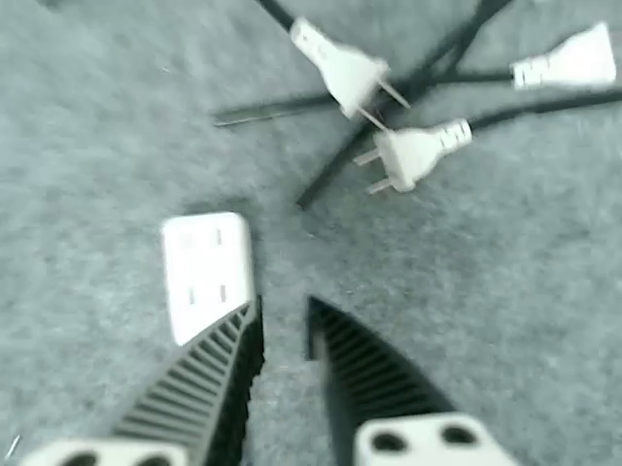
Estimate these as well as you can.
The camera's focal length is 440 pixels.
Input: the depth at the spot at x=371, y=113 (mm)? Reply in plain English.
Output: The spot at x=371, y=113 lies at roughly 158 millimetres from the camera.
Input: Quick one: depth of the spot at x=115, y=192 (mm)? Reply in plain English.
Output: The camera is separated from the spot at x=115, y=192 by 168 millimetres.
Input: What's the distance to the spot at x=539, y=205 from the camera position (mm)? Reply in plain English.
Output: From where the picture was taken, the spot at x=539, y=205 is about 164 millimetres away.
Input: i need the depth for the spot at x=155, y=234
Answer in mm. Reply in plain English.
Output: By my estimate, the spot at x=155, y=234 is 169 millimetres from the camera.
